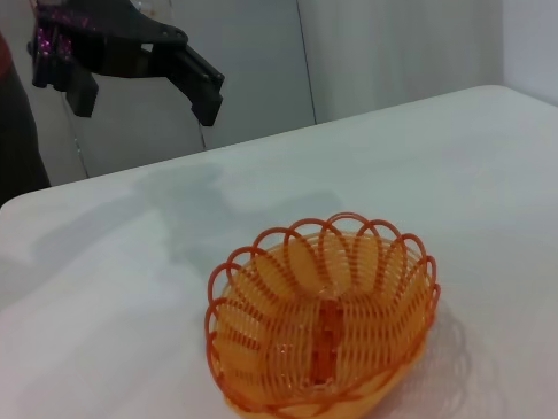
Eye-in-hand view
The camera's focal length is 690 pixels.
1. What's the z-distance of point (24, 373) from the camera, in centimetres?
47.3cm
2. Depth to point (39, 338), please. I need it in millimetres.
508mm
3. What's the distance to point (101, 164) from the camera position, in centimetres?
226.2cm
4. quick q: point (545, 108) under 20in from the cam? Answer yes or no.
no
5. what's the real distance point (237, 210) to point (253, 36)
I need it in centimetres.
146.0cm
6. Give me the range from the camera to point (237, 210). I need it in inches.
25.8in
